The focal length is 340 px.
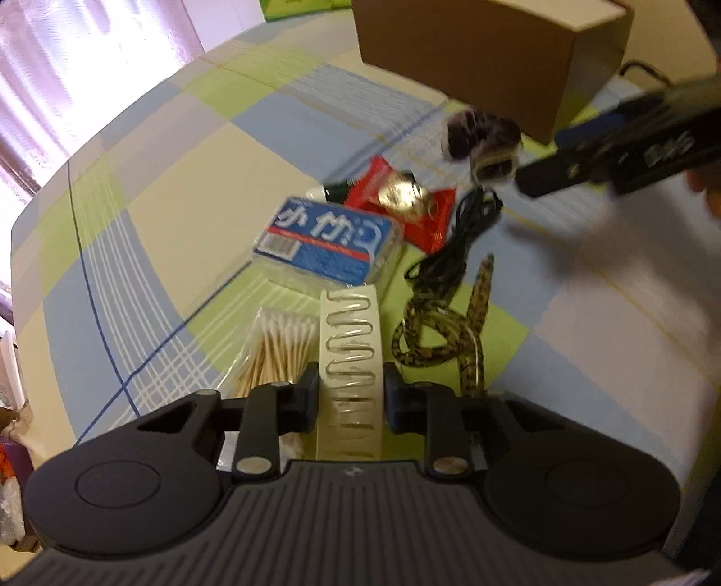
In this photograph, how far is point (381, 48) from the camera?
30.1cm

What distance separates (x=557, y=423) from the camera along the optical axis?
0.239ft

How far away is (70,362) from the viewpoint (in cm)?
20.7

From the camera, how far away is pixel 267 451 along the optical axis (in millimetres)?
67

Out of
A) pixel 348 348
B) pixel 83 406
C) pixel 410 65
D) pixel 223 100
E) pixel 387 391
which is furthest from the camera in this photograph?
pixel 223 100

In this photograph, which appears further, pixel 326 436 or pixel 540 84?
pixel 540 84

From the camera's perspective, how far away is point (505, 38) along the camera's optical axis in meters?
0.190

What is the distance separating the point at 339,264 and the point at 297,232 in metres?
0.037

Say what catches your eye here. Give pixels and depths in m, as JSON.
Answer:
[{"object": "cream hair clip", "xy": [350, 343], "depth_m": 0.145}]

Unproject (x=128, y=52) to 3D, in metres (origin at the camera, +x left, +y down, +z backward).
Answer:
(0.859, -0.897, -0.796)

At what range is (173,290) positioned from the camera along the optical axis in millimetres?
225

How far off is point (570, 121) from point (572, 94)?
0.185 feet

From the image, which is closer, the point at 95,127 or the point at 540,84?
the point at 540,84

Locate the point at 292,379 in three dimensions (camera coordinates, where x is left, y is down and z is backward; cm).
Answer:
(3.3, 4.5, -16.6)

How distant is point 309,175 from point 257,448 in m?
0.230

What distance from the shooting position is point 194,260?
23.5 centimetres

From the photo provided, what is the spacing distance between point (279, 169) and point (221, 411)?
0.225 metres

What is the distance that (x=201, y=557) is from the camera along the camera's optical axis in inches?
1.37
